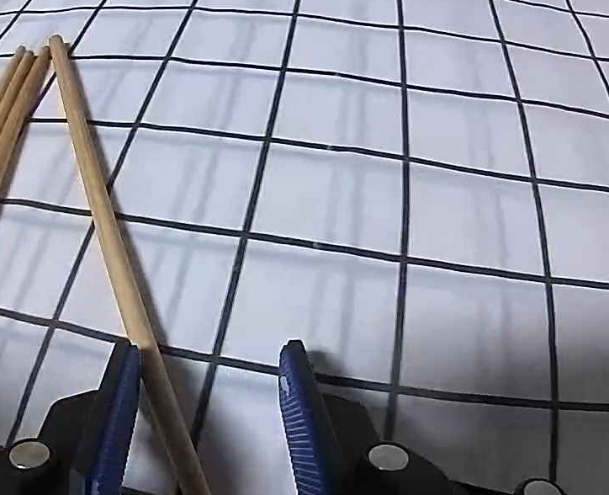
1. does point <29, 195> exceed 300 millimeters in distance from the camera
no
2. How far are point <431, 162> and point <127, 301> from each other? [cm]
~10.8 centimeters
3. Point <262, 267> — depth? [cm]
Roughly 14.8 centimeters.
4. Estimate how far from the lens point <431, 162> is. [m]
That's 0.172 meters.
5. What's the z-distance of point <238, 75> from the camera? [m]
Its depth is about 0.191 meters.
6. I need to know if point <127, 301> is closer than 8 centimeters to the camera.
no
